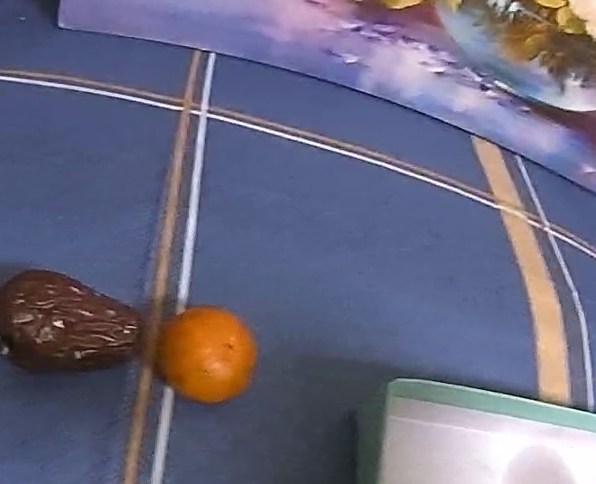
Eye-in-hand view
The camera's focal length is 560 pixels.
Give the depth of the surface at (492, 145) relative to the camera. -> 0.395m
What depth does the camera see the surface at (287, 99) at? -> 0.330m
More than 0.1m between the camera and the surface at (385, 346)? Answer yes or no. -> yes
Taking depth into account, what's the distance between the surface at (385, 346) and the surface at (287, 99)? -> 0.163m
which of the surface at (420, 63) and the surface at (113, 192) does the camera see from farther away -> the surface at (420, 63)
